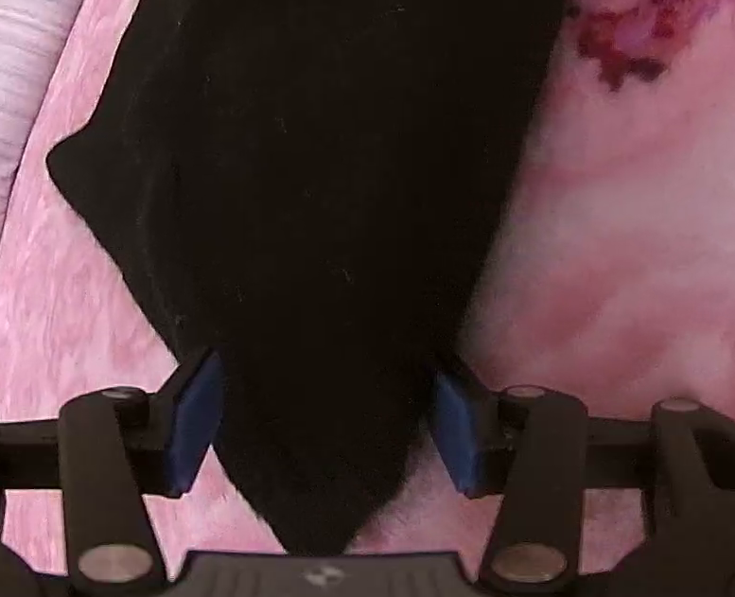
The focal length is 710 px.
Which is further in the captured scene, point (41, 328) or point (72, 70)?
point (72, 70)

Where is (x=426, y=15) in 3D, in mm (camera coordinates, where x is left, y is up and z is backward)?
(-15, 71, -169)

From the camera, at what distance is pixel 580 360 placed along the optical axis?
0.140 m

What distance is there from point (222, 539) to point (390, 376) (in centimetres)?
7.6

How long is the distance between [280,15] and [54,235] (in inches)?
13.94

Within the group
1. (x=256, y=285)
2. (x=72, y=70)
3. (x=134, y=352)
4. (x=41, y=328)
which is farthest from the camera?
(x=72, y=70)

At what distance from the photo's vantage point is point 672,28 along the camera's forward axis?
0.432 ft

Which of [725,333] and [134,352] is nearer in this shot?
[725,333]

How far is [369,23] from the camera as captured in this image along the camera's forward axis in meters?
0.185

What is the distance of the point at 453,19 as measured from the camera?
0.535ft

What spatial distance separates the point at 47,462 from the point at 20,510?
15.51 inches

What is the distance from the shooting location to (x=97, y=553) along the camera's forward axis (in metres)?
0.066

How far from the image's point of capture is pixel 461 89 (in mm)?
162

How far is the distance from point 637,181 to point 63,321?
15.11 inches

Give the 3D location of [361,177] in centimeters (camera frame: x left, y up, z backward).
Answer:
(0.1, 3.0, -17.4)

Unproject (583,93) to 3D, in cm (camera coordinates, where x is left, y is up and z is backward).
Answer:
(-4.9, 4.5, -14.9)

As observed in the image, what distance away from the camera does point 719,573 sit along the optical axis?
0.060 metres

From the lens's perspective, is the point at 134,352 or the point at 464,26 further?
the point at 134,352

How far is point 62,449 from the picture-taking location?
86 millimetres

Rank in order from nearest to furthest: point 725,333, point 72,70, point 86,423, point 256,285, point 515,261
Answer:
point 86,423
point 725,333
point 515,261
point 256,285
point 72,70

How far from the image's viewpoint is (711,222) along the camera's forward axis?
12.0 centimetres

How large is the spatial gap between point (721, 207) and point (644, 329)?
27 millimetres

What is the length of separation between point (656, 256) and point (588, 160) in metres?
0.028
